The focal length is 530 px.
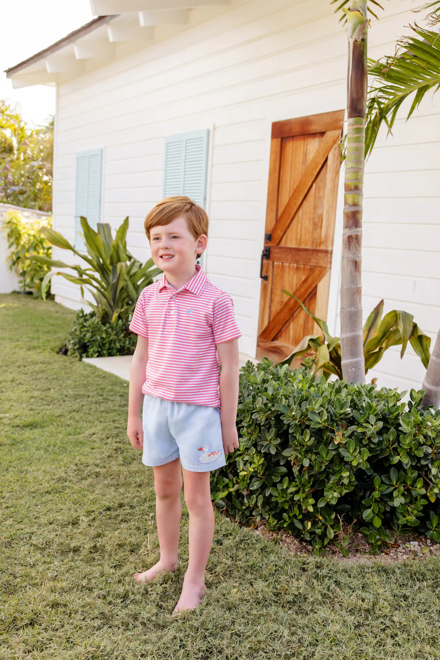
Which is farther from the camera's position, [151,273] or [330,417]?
[151,273]

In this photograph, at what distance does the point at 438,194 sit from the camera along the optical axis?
3.62 meters

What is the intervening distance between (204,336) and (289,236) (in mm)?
3343

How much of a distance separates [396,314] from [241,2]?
397 centimetres

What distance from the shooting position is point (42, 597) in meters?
1.86

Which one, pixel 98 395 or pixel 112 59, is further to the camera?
pixel 112 59

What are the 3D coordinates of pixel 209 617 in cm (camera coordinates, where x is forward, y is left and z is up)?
(177, 4, -96)

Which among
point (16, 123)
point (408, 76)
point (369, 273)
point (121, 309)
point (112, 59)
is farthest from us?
point (16, 123)

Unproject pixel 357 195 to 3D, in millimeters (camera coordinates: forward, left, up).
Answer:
(2504, -649, 634)

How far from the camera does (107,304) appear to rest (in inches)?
231

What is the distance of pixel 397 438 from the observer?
2.31m

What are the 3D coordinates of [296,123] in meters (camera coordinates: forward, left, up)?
(4.69, -0.67, 1.82)

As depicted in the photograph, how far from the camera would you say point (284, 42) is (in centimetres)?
476

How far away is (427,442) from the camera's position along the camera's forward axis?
2229 millimetres

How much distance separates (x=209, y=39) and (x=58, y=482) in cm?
492

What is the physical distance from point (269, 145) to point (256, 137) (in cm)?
23

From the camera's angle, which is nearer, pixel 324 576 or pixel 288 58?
pixel 324 576

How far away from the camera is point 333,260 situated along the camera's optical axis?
14.4 ft

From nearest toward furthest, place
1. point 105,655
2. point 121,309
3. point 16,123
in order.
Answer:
1. point 105,655
2. point 121,309
3. point 16,123

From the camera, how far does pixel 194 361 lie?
5.78 ft

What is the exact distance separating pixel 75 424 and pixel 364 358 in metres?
1.96

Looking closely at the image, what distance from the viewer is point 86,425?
3.56 meters

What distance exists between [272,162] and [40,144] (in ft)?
48.9
